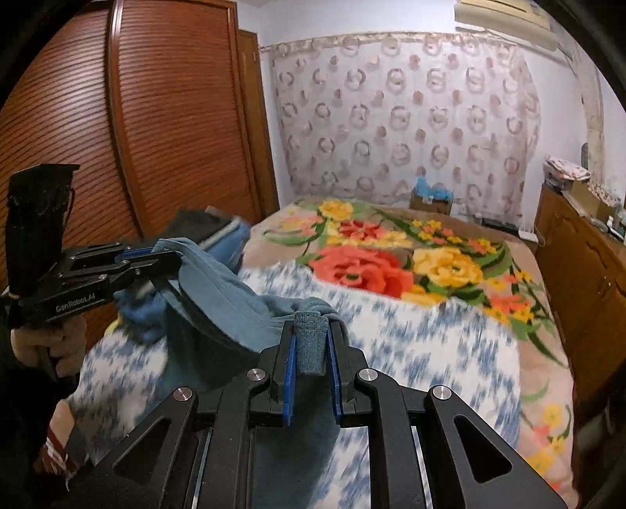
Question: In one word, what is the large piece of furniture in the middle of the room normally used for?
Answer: Sleeping

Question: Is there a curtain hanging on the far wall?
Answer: Yes, a curtain hangs there.

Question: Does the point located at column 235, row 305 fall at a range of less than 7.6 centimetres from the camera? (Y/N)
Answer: N

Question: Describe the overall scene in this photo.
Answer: A hand-held gripper with black jaws is holding a piece of blue-grey fabric over a bed in a bedroom. The bed is covered with colourful floral bedding and a blue and white patterned cloth. Brown wooden furniture stands on both sides, and a patterned curtain hangs on the far wall.

